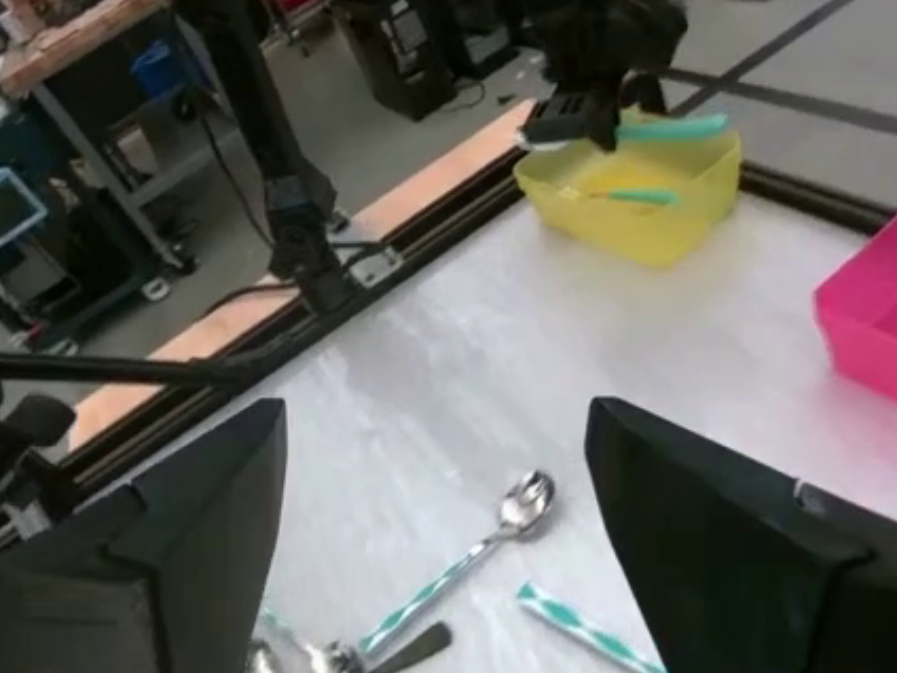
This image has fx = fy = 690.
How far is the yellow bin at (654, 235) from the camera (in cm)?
61.7
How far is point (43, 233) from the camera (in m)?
2.673
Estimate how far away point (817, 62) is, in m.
2.119
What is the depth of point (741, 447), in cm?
46.0
